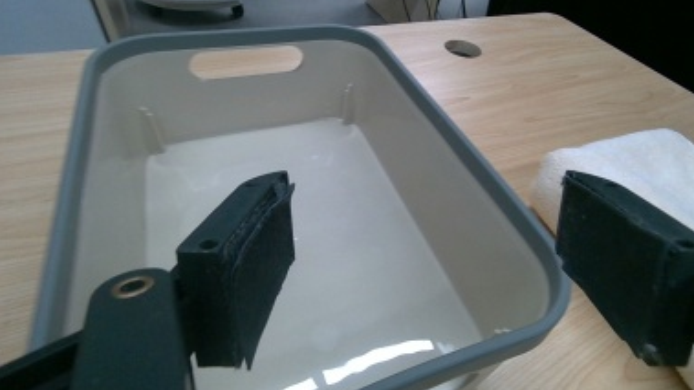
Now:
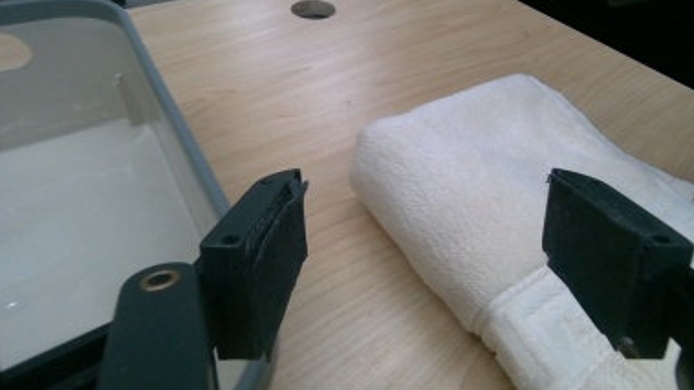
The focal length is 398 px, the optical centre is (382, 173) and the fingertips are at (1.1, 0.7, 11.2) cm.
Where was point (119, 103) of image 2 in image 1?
[343, 106]
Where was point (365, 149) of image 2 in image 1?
[553, 170]
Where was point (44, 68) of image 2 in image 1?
[305, 73]
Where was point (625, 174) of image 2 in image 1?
out of view
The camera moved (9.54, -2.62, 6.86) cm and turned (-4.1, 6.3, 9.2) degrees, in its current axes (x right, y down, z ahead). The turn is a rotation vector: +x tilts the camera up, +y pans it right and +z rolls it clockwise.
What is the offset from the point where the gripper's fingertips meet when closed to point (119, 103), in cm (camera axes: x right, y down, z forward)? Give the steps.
In image 1: (343, 106)
Lens distortion: small
Corrected for the turn = (343, 106) rotated by (4.1, -6.3, -9.2) degrees = (284, 86)
Disparity in x = 284 - 119 = 165 px
Pixels from centre = 284 - 382 = -98 px
Depth = (focal length * move right - pixels from centre * move ahead) / disparity = (398 * 9.54 - (-98) * 6.86) / 165 = (3796.92 - (-672.28)) / 165 = 4469.2 / 165 = 27.1 cm
Right of the camera ~ -18.1 cm
Down from the camera ~ -4.8 cm
Offset = (right, down, depth) - fingertips = (-18.1, -4.8, 27.1) - (1.1, 0.7, 11.2) = (-19.2, -5.5, 15.9) cm
Between the fingers? no
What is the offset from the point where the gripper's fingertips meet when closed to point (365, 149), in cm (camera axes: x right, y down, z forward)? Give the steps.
In image 1: (553, 170)
Lens distortion: small
Corrected for the turn = (553, 170) rotated by (4.1, -6.3, -9.2) degrees = (499, 119)
Disparity in x = 499 - 365 = 134 px
Pixels from centre = 499 - 382 = 117 px
Depth = (focal length * move right - pixels from centre * move ahead) / disparity = (398 * 9.54 - 117 * 6.86) / 134 = (3796.92 - 802.62) / 134 = 2994.3 / 134 = 22.3 cm
Right of the camera = (x - centre x) * depth / focal length = (365 - 382) * 22.3 / 398 = -1.0 cm
Down from the camera = (y - centre y) * depth / focal length = (149 - 173) * 22.3 / 398 = -1.3 cm
Offset = (right, down, depth) - fingertips = (-1.0, -1.3, 22.3) - (1.1, 0.7, 11.2) = (-2.1, -2.0, 11.1) cm
Between the fingers? no
